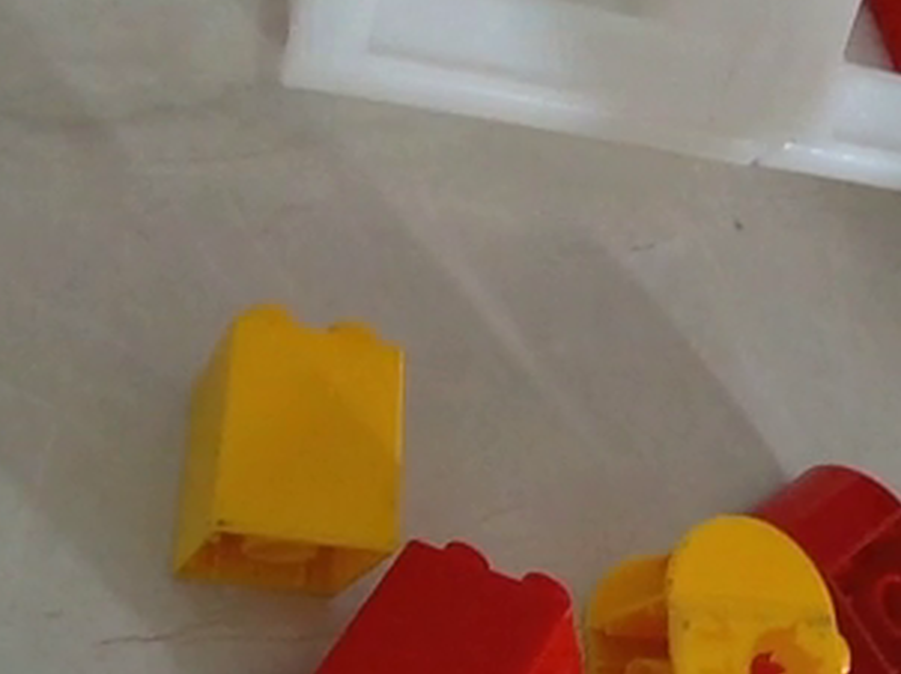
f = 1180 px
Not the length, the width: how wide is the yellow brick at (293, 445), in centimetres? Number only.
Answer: 3.8
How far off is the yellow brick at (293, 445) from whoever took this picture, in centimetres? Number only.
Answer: 19.6
